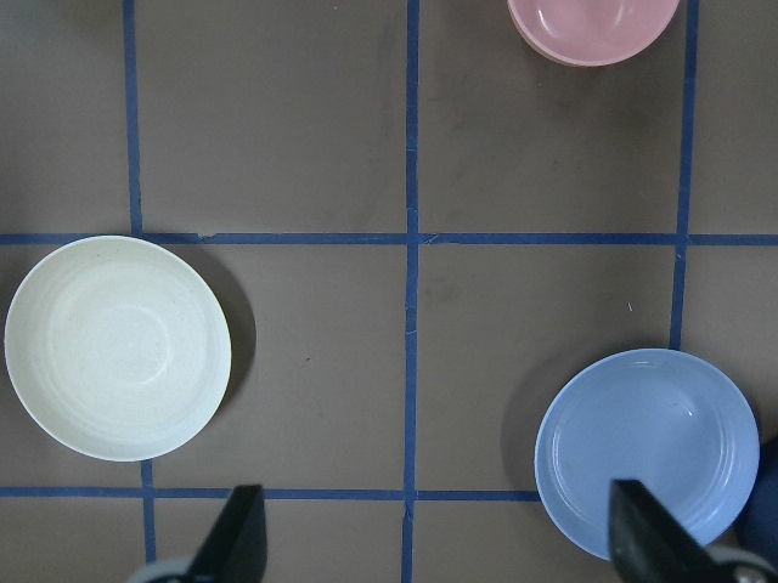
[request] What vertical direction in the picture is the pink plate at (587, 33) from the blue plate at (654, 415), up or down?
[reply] Up.
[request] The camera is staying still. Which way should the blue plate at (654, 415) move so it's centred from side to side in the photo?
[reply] Left.
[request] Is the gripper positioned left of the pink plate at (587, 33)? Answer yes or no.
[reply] Yes.
